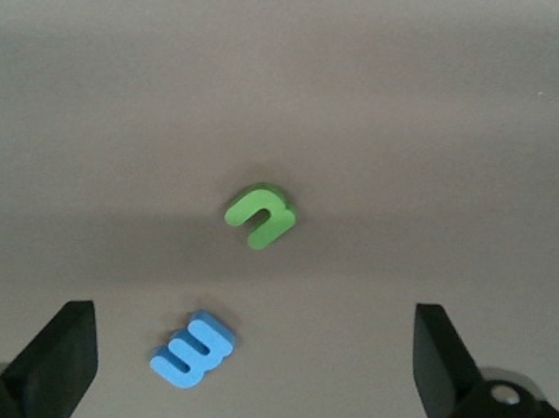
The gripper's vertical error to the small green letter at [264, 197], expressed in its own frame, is 0.029 meters up.
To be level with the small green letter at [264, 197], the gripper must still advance 0.065 meters.
